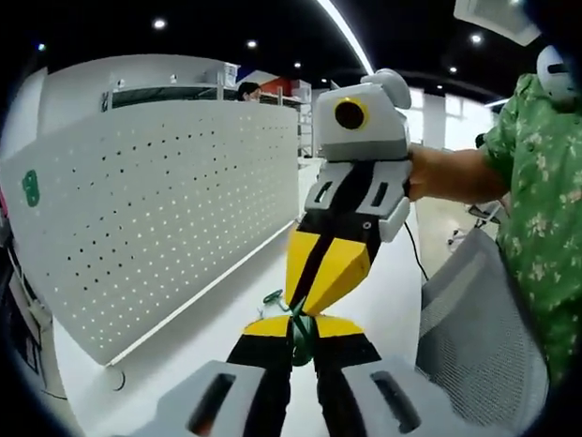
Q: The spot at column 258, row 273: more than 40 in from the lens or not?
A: nope
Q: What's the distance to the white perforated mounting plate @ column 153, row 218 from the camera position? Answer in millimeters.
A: 258 mm
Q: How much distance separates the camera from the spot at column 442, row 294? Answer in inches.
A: 11.1 in
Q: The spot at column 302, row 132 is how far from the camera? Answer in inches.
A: 173.8 in
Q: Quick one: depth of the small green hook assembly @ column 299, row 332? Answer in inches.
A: 4.0 in
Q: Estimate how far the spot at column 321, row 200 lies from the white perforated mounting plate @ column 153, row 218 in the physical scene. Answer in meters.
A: 0.266 m
